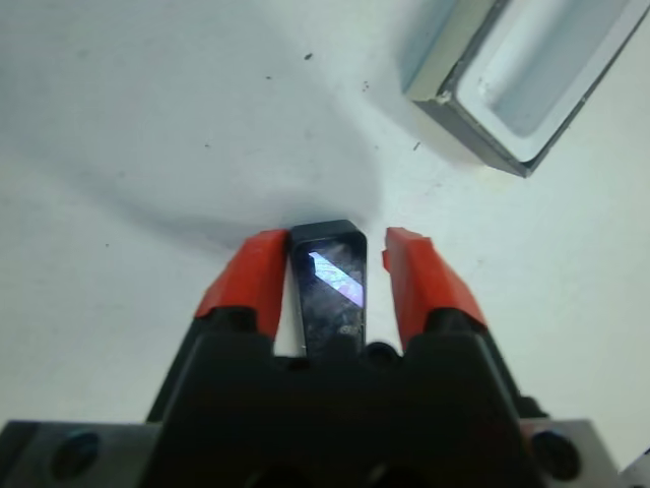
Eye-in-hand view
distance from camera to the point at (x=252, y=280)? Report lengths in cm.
8.2 cm
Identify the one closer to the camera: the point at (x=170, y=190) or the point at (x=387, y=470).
the point at (x=387, y=470)
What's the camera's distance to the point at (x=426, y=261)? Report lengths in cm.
9.0 cm
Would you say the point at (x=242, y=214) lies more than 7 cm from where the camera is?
yes
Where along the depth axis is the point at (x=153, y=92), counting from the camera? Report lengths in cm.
8.5 cm
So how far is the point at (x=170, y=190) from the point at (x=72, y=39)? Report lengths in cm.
4.4 cm
